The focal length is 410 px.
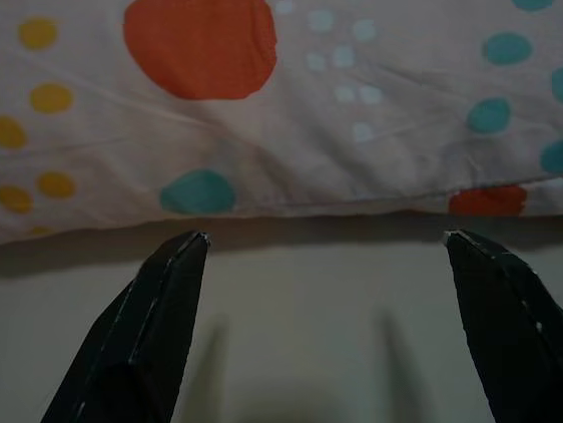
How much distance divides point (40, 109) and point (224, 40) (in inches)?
3.07

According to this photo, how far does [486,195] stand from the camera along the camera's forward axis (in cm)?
16.1

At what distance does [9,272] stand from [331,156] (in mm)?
205

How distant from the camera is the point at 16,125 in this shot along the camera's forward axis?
0.549 ft

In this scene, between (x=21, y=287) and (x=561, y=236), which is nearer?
(x=561, y=236)

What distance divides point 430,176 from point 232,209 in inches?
3.24

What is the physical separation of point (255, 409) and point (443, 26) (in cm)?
17.4

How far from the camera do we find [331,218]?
0.21 m

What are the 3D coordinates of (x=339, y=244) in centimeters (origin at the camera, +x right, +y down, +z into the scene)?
(2.9, 1.6, 20.7)

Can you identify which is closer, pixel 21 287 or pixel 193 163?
pixel 193 163

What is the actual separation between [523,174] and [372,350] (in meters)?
0.10

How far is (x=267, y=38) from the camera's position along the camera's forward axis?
0.16 m

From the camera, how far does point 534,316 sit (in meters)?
0.07

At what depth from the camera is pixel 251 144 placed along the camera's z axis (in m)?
0.16

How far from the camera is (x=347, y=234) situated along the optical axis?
208mm

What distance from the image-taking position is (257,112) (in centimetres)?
15.7

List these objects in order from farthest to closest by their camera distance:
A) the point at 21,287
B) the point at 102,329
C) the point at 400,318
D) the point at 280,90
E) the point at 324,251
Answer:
the point at 21,287 > the point at 324,251 > the point at 400,318 > the point at 280,90 > the point at 102,329

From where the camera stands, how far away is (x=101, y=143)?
16.5 centimetres

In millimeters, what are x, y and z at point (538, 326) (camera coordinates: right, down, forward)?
(44, 20, 69)

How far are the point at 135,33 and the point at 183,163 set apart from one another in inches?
2.12

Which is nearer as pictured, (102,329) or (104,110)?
(102,329)

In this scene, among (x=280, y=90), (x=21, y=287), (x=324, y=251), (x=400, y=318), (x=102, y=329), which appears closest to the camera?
(x=102, y=329)

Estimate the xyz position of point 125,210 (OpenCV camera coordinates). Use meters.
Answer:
(-0.067, 0.000, 0.179)
